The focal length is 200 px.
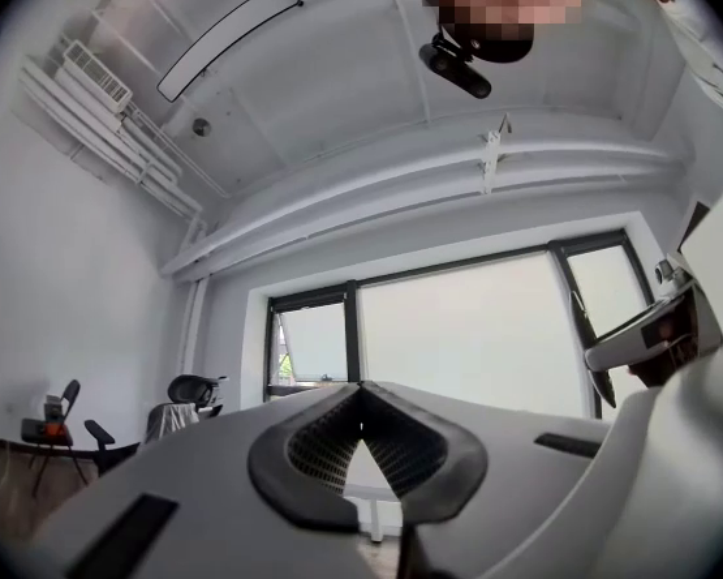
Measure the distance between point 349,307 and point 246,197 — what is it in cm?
187.1

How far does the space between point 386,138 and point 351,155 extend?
1.181 ft

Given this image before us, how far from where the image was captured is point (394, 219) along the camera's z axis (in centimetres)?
128.3

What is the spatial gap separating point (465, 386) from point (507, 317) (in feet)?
1.79

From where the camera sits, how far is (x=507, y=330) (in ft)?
3.74

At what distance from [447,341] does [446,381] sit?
272 mm

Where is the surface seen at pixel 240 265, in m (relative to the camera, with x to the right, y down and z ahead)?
(-1.145, -0.229, 1.674)

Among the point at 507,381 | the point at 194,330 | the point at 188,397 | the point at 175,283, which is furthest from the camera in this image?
the point at 175,283

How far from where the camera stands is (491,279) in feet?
4.21

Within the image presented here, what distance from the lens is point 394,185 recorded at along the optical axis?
1.01 metres

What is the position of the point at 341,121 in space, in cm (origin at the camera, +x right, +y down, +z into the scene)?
(-17.6, -158.5, 151.9)

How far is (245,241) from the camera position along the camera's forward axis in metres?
1.33

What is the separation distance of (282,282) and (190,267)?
1.07m

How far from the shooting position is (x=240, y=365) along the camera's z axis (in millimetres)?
1380

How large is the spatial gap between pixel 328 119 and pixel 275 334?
2106 millimetres

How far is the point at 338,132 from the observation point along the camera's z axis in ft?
5.28

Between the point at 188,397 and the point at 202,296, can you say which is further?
the point at 202,296

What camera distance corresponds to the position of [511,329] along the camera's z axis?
1133 millimetres

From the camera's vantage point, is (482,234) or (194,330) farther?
(194,330)

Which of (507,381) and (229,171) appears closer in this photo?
(507,381)

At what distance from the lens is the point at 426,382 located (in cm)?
122.1

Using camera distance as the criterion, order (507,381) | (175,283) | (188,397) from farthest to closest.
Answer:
(175,283)
(507,381)
(188,397)

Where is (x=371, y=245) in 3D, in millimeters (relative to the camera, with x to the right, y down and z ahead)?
(72, -299, 1322)
